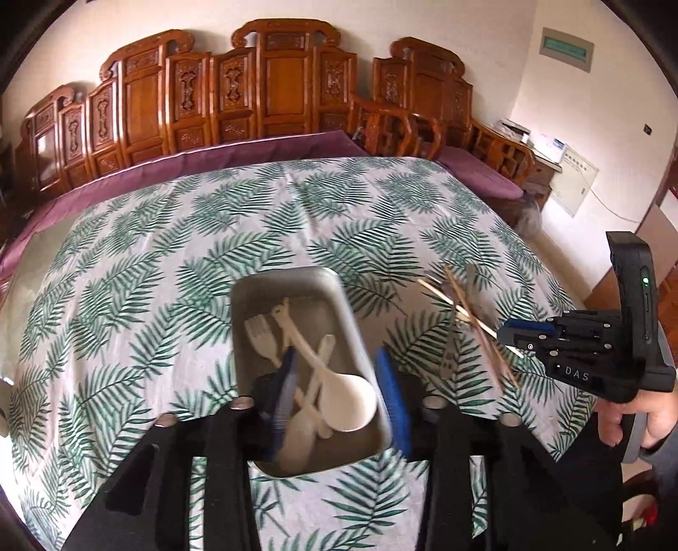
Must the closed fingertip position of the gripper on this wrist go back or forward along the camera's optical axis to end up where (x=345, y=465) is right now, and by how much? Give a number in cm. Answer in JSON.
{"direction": "forward", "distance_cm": 7.4}

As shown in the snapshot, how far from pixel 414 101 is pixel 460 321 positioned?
1.378 m

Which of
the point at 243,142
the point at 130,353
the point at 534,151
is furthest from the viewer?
the point at 534,151

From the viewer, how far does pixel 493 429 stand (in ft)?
0.233

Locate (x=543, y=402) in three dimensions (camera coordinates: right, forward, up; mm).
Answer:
(288, 256, -161)

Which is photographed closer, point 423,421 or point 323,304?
point 423,421

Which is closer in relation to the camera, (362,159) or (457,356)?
(457,356)

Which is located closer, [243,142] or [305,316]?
[305,316]

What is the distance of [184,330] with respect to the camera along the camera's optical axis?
28.0 cm

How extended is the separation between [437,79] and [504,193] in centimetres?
79.8

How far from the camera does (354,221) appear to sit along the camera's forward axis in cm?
45.8

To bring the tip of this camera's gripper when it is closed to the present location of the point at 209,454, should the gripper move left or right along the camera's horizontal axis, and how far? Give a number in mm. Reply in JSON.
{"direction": "left", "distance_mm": 38}

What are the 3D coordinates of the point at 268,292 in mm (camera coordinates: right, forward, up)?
(-83, 302, -4)

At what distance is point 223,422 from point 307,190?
510 mm

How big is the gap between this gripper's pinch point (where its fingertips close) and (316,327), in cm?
17.8

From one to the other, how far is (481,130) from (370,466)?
172.3 centimetres

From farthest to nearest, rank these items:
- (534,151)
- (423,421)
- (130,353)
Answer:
(534,151) > (130,353) > (423,421)

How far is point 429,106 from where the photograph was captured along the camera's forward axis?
1172mm

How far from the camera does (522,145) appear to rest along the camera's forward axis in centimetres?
97.8

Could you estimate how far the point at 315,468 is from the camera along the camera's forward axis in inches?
7.95

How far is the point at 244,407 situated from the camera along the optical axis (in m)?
0.083

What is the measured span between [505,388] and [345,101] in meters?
1.336

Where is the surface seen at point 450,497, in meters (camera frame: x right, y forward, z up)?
(0.029, 0.047, -0.055)

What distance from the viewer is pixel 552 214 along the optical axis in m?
1.354

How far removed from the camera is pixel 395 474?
0.669 feet

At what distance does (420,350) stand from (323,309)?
13.1 cm

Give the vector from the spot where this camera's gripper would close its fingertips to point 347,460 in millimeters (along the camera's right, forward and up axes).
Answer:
(9, 80, -129)
